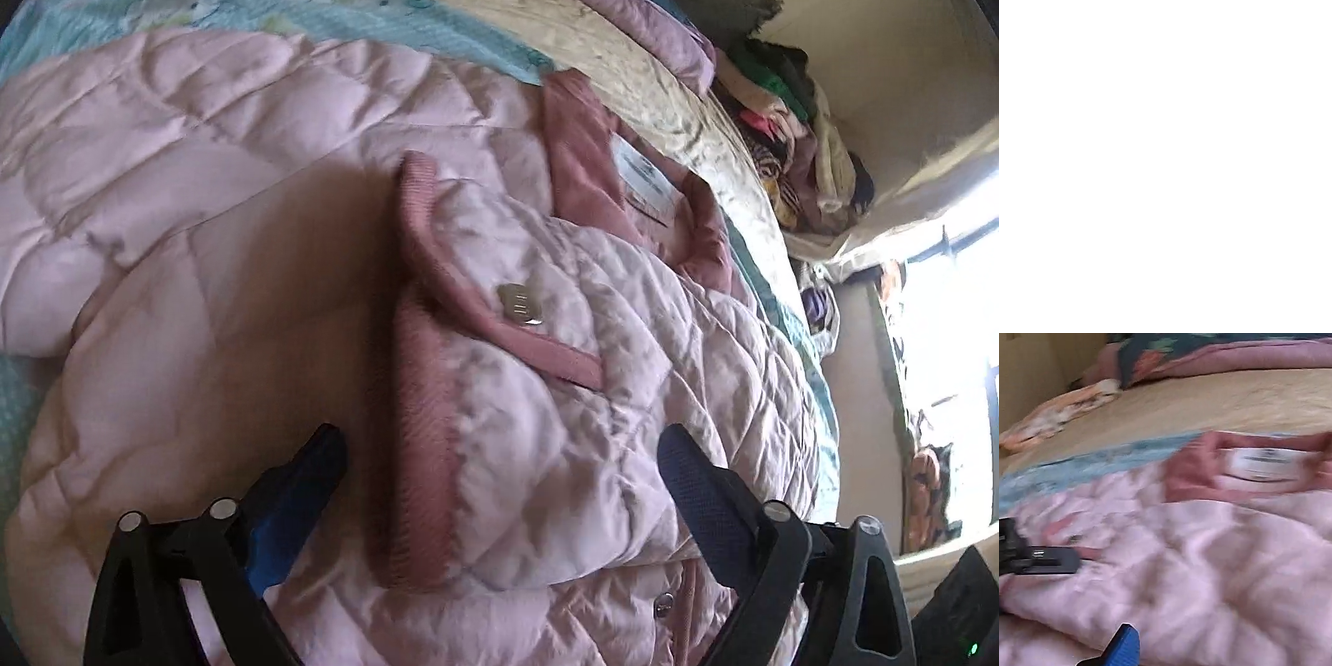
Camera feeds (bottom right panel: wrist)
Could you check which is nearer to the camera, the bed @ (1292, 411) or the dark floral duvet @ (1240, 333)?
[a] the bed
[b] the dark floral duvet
a
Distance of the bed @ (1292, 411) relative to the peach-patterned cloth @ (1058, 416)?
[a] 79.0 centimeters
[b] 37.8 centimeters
a
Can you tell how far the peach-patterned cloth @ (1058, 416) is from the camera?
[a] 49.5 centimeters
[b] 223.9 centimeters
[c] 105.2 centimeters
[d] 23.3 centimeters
c
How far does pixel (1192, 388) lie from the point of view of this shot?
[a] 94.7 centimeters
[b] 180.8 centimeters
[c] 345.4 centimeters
a
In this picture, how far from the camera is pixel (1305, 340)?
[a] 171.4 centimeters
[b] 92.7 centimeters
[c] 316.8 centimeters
b
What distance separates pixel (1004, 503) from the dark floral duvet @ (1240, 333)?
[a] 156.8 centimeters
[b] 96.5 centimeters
b
